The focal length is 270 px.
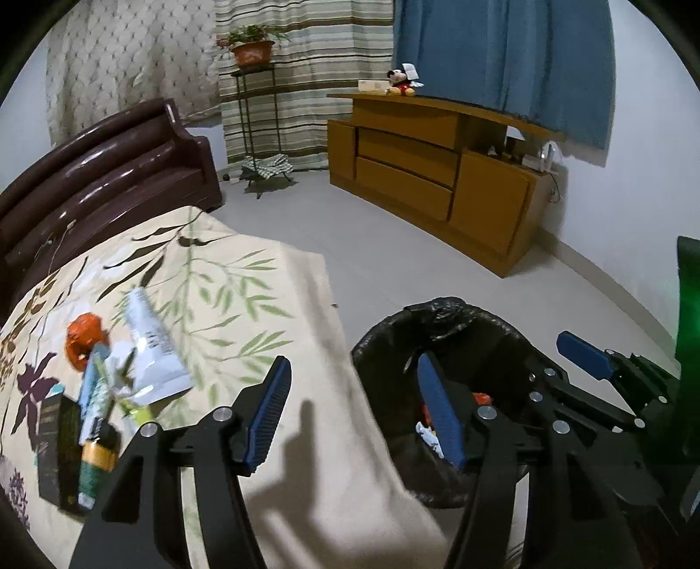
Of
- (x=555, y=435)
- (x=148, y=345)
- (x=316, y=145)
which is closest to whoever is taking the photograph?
(x=555, y=435)

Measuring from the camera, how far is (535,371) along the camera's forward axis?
0.401 ft

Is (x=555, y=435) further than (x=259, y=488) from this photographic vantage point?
No

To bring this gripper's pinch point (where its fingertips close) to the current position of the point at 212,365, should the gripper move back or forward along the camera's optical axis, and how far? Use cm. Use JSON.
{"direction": "forward", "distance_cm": 2.7}

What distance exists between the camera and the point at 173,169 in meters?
1.48

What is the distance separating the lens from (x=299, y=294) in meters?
0.21

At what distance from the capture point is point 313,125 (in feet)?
5.98

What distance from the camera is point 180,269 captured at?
0.23 meters

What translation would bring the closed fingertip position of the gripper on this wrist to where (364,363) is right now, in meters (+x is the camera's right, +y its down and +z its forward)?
(0.012, 0.048, 0.183)

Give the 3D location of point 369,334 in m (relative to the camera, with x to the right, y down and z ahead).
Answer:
(0.019, 0.050, 0.329)

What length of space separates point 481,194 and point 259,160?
62.39 inches

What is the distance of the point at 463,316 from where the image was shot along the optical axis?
334 mm

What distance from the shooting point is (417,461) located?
25.1cm

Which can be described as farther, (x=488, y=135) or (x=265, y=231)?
(x=265, y=231)

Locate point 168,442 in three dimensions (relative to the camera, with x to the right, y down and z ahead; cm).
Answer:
(-5.9, 4.7, 6.1)

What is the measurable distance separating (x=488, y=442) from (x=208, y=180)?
6.431ft

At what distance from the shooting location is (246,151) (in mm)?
1800

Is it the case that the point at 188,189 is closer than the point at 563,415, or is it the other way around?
the point at 563,415

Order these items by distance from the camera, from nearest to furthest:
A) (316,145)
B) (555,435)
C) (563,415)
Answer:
(555,435)
(563,415)
(316,145)

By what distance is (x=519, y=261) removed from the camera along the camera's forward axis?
1229 millimetres

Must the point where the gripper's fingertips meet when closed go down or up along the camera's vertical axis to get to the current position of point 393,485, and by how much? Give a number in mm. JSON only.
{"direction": "down", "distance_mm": 78}

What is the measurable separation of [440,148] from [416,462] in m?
1.20

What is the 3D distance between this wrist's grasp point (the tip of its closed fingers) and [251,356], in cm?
7.3

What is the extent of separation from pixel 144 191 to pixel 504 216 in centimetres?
203.3

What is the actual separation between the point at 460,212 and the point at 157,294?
121.6cm

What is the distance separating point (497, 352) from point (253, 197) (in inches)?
75.49

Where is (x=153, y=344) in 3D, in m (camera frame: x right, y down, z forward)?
(-0.138, 0.035, 0.146)
